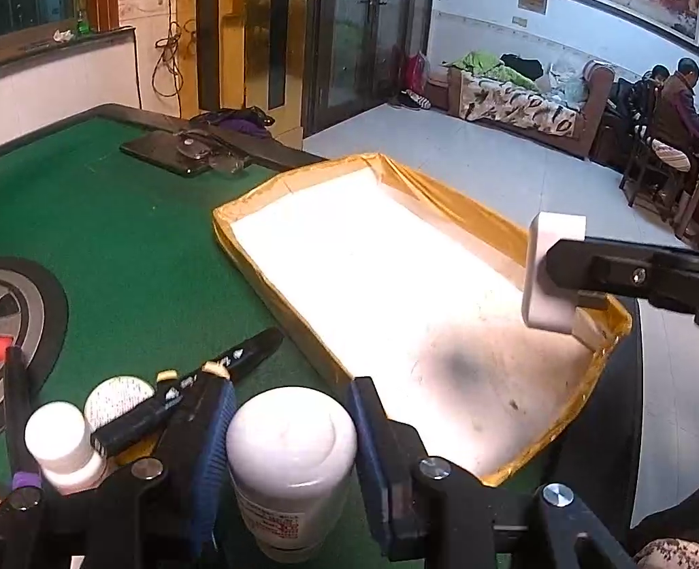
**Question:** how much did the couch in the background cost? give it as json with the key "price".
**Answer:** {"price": "can't tell from the photo"}

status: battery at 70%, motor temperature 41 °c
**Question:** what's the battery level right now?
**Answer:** 70%

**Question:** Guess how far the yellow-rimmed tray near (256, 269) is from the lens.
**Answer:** 279 millimetres

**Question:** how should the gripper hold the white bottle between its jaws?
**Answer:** grip it gently but firmly around the sides and keep it upright so it doesn't slip or get crushed.

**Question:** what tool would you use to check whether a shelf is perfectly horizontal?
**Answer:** a spirit level

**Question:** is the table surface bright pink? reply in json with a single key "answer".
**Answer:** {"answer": "no"}

